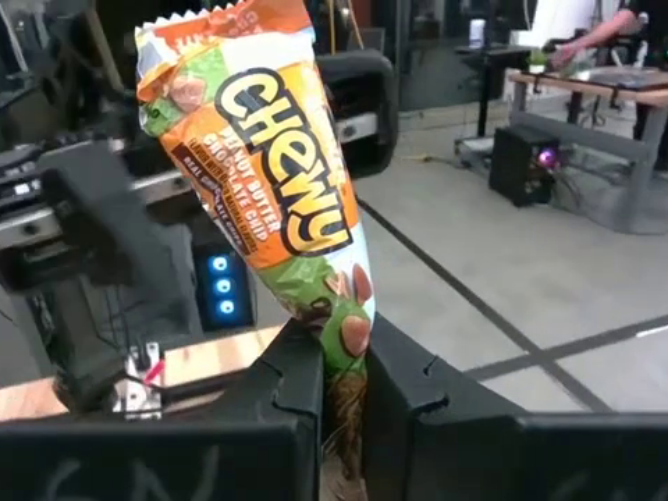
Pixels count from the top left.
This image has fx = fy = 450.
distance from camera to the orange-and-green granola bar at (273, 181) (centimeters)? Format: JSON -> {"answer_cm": 8}
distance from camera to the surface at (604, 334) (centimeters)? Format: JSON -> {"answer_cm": 220}
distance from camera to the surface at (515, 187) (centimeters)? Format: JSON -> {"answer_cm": 354}
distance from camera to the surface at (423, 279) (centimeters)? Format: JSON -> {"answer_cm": 267}
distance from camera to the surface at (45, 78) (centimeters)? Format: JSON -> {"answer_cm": 26}
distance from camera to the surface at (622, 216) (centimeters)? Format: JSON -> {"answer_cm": 317}
